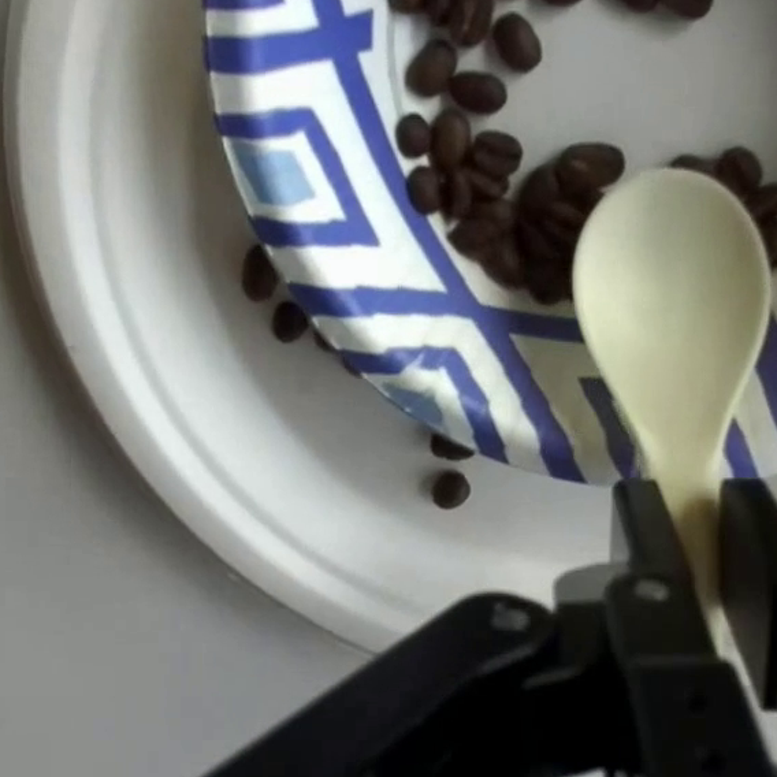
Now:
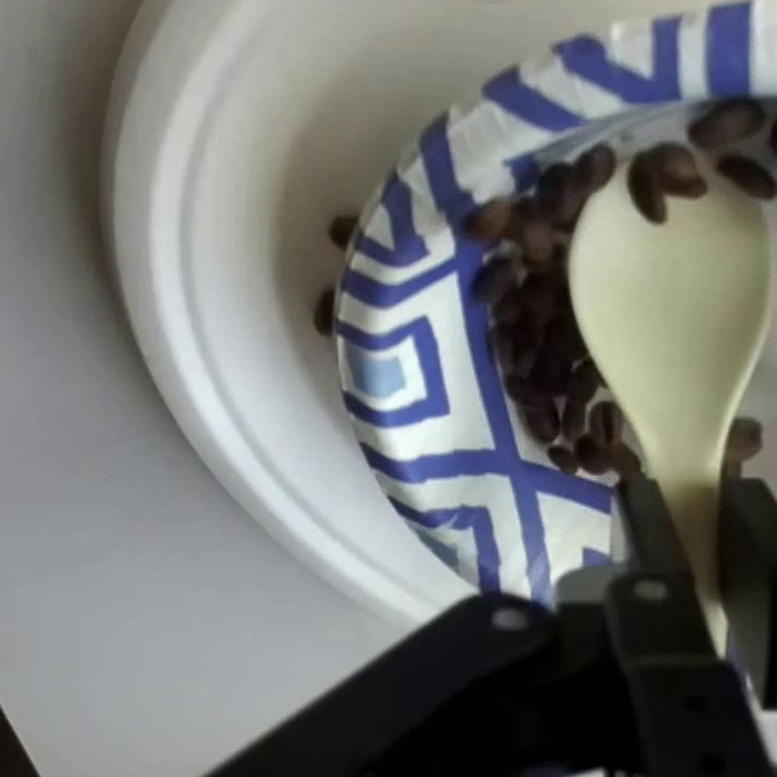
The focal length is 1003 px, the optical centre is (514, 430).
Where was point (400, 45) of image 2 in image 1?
out of view
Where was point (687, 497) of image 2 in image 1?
moved
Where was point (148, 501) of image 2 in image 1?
[103, 603]
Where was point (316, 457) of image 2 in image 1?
[280, 469]
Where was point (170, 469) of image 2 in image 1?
[124, 549]
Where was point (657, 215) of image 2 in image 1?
[572, 11]
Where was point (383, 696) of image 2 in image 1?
on the gripper
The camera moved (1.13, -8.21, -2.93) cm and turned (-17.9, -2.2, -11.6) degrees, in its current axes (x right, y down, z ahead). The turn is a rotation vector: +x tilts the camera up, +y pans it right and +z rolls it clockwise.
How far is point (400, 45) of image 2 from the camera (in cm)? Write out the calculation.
Match in image 1: out of view, so can't triangulate
Depth by eye ≈ 17.5 cm
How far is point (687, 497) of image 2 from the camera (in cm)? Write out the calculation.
Match in image 1: it moved, so can't triangulate
Depth by eye ≈ 16.5 cm
